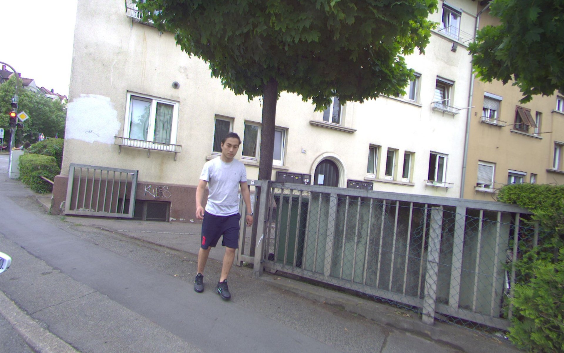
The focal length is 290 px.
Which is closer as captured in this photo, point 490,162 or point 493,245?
point 493,245

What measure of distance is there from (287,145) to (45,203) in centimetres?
627

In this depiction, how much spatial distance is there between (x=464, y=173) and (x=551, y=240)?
11264 millimetres

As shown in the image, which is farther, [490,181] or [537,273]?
[490,181]

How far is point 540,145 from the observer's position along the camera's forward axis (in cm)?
1439

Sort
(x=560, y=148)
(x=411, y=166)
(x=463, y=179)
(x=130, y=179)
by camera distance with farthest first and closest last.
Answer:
1. (x=560, y=148)
2. (x=463, y=179)
3. (x=411, y=166)
4. (x=130, y=179)

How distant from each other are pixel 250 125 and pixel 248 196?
551cm

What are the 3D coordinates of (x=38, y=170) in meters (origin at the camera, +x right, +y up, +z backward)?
(-7.13, 0.39, -8.43)

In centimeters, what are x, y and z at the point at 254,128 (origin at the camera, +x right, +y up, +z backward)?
(-92, 171, -917)

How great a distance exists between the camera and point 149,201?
23.9ft

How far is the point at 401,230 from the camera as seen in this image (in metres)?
3.19

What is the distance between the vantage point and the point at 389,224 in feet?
10.7

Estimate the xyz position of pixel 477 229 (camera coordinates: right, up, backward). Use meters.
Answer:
(1.90, -0.43, -2.84)

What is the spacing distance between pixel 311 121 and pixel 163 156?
14.8 feet

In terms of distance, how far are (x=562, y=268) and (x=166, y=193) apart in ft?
23.8

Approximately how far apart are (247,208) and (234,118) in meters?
5.32

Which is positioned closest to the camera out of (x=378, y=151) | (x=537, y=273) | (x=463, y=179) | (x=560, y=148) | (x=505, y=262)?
(x=537, y=273)

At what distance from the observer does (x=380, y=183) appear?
10513 mm

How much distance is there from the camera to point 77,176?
21.8 ft

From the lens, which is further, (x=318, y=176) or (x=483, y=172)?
(x=483, y=172)

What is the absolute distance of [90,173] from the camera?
677 cm

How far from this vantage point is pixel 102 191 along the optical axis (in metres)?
6.76

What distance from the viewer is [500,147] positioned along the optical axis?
1329 centimetres
